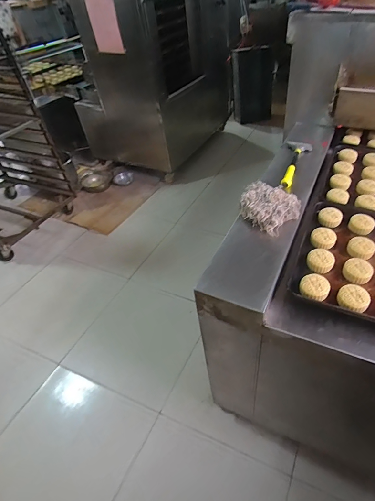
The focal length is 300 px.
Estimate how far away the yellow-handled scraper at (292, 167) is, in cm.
105.8
